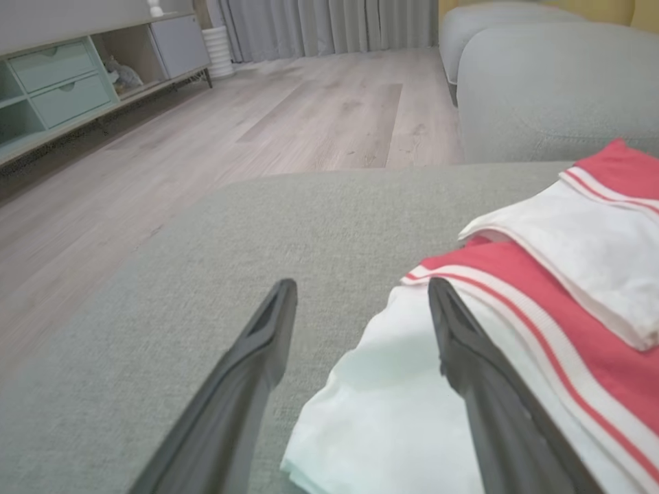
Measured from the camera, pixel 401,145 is 4.4 feet away.
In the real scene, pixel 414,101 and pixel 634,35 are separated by 3.4 feet, point to point.
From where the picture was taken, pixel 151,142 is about 5.9 feet away.
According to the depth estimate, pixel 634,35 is 2.6 feet from the camera.
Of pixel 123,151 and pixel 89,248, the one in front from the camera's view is pixel 89,248.
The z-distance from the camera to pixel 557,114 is 1.6 feet.
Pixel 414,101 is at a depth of 5.7 feet.
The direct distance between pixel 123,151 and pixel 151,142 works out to 0.4 feet.
